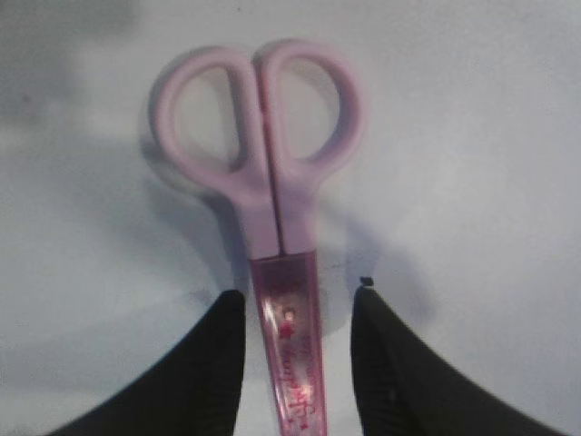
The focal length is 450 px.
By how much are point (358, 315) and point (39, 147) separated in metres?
0.090

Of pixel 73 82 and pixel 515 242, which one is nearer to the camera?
pixel 73 82

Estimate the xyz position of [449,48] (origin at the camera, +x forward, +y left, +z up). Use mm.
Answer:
(117, -41, 40)

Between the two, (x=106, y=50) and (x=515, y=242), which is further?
(x=515, y=242)

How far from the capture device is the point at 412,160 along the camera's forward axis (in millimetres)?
123

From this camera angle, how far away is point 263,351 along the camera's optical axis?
13.2 cm

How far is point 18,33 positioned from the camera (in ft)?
0.353

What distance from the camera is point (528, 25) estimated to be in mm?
117

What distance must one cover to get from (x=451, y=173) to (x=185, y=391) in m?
0.089

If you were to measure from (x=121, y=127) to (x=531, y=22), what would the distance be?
0.109 metres

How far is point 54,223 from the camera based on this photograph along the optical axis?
0.390 ft

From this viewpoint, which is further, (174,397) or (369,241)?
(369,241)

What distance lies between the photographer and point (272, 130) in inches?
4.53

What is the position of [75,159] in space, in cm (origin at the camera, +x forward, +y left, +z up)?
(11.5, 5.5, 1.1)

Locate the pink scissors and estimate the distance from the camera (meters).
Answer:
[264,182], 0.116 meters

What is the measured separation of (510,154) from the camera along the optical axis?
0.410 ft

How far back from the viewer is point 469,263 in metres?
0.132

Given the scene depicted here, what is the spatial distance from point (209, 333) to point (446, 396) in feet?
0.154
